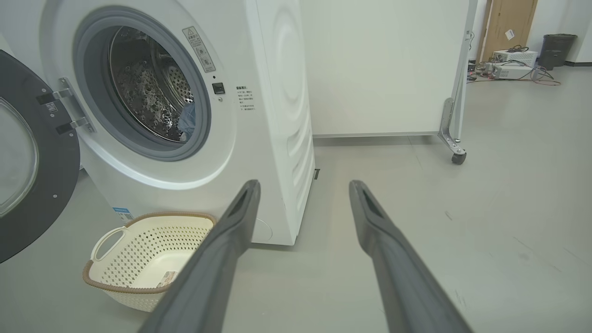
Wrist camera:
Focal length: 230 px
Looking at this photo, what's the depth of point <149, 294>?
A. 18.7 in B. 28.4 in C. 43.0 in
A. 18.7 in
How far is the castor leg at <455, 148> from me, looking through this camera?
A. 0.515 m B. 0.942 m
B. 0.942 m
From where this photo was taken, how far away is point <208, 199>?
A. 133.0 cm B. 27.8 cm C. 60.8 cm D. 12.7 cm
C. 60.8 cm
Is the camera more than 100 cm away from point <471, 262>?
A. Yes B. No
B. No
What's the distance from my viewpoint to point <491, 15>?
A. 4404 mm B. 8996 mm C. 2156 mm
C. 2156 mm
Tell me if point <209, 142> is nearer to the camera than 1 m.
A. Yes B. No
A. Yes
